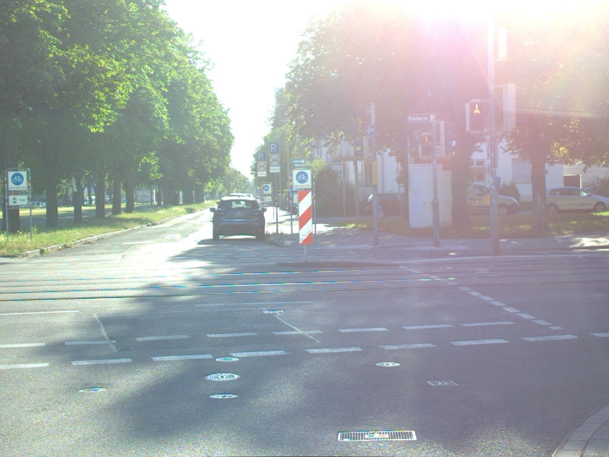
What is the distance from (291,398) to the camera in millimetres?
9681

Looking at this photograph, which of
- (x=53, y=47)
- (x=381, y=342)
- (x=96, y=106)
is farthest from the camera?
(x=96, y=106)

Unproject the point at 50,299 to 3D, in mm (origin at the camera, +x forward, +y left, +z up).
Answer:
(17814, 3475, -957)

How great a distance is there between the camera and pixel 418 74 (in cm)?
3701

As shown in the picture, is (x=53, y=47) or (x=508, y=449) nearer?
(x=508, y=449)

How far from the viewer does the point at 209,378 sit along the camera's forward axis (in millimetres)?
10676

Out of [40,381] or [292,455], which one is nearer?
[292,455]

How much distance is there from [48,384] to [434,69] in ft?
89.8

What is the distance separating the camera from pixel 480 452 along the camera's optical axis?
7.71 m

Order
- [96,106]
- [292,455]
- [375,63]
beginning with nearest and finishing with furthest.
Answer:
[292,455], [375,63], [96,106]

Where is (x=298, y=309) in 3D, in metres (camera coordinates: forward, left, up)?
(15.68, 0.08, -0.97)

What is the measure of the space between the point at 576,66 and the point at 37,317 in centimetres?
1977

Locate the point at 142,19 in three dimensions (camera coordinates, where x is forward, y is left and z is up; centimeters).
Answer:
(4869, 604, 773)

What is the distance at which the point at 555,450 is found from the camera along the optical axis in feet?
25.5

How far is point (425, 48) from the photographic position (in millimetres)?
37464

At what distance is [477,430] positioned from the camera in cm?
840

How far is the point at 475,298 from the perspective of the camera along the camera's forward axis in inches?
659

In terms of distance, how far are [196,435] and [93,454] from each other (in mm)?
792

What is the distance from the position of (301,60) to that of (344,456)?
50.4 meters

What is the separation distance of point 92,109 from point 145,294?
35.3m

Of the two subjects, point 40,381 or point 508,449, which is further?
point 40,381

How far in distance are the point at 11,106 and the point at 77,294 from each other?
24.1 metres

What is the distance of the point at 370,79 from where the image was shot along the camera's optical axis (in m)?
45.8
